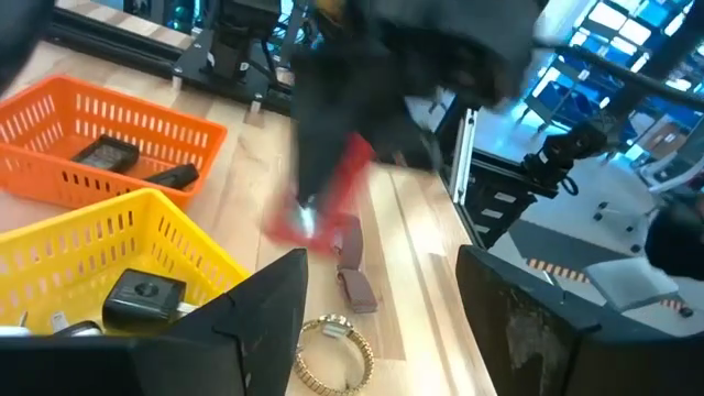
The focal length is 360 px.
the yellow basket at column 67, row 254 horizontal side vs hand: Left.
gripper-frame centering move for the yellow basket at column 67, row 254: 19.3 cm to the left, then 5.3 cm down.
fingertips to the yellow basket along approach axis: 10.2 cm.
